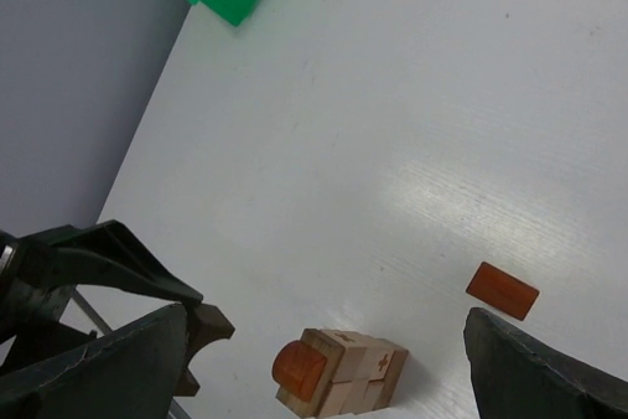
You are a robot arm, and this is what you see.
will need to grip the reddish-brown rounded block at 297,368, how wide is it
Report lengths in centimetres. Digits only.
3
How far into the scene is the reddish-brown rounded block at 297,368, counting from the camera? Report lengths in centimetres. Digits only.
34
